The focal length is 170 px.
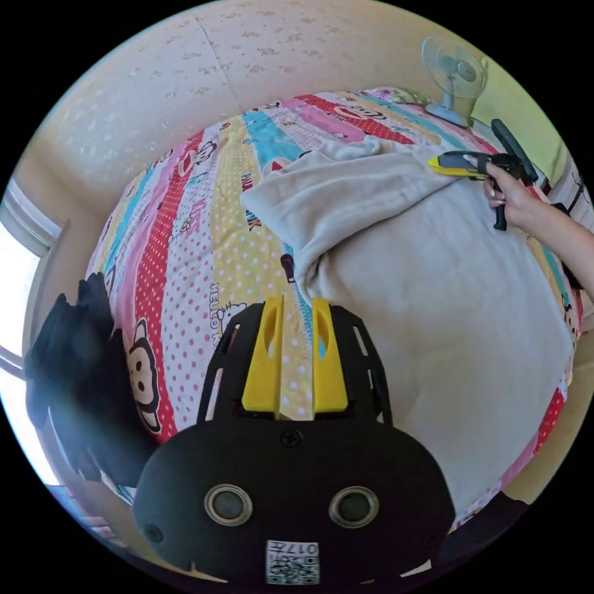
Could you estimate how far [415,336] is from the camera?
0.528ft

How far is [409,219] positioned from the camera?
0.207 metres

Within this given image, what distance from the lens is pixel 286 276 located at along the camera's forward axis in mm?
210

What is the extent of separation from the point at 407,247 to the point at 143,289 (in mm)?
449

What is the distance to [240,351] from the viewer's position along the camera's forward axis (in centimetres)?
8.1

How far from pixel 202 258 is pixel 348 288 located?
219mm

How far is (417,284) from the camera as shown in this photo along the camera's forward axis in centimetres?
17.8

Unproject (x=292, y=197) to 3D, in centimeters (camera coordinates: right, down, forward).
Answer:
(-0.9, -14.0, 20.8)

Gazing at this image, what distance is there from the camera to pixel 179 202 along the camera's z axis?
1.084ft

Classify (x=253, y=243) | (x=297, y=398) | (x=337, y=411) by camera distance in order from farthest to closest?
1. (x=253, y=243)
2. (x=297, y=398)
3. (x=337, y=411)

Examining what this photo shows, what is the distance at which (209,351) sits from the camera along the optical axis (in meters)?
0.194

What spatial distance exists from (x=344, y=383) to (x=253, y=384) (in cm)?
3.9

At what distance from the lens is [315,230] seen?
0.198 metres

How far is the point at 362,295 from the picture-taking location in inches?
7.22

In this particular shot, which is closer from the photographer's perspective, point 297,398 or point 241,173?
point 297,398

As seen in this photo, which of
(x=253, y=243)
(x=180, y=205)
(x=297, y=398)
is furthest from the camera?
(x=180, y=205)

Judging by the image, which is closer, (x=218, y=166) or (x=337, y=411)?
(x=337, y=411)

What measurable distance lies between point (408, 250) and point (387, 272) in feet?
0.161

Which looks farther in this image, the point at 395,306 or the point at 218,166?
the point at 218,166

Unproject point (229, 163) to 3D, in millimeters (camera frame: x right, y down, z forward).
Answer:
(-181, -360, 341)

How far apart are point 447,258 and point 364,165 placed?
19.9 centimetres

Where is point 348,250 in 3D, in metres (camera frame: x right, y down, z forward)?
(0.060, -0.065, 0.205)

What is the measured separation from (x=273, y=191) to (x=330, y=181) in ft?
0.279
